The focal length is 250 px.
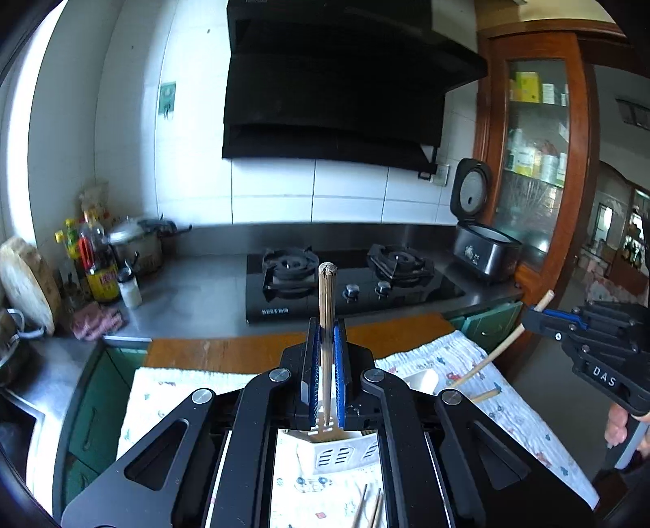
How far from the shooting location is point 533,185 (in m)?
0.840

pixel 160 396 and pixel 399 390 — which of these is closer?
pixel 399 390

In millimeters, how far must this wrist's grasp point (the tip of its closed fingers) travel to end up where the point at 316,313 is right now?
555

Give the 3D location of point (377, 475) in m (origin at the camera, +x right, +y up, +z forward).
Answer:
(0.074, -0.320, 0.269)

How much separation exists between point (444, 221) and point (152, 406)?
4.618 feet

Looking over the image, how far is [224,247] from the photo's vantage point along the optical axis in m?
0.957

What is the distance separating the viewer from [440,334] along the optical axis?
1.975ft

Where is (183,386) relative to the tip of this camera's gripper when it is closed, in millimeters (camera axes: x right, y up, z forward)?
(-279, -204, 252)

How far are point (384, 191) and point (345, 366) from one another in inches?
42.56

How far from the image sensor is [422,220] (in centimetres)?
119.3

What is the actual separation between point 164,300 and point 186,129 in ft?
2.065

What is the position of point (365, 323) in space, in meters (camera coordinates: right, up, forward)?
(0.101, -0.163, 0.655)

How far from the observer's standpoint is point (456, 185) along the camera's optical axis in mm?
962

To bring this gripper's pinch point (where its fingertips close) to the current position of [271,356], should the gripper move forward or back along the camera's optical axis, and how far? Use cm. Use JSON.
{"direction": "forward", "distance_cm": 37.0}

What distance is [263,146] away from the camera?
2.651 feet

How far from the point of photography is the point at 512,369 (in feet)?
3.072

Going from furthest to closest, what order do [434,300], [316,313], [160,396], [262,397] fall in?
[434,300] → [316,313] → [160,396] → [262,397]

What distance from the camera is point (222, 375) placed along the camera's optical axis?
42.8cm

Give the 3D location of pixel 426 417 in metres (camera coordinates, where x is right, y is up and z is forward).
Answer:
(0.031, -0.049, 0.064)

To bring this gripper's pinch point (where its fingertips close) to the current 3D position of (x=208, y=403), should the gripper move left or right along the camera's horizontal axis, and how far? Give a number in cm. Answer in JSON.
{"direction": "left", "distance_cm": 3.6}

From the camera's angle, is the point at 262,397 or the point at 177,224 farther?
the point at 177,224

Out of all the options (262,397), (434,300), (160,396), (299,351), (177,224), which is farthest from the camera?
(177,224)

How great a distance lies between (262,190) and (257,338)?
1.993 ft

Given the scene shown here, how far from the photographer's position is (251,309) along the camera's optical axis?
659 mm

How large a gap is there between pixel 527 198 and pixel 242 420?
1.324 meters

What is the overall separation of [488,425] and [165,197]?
108.9 cm

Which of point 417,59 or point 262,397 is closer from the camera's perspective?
point 262,397
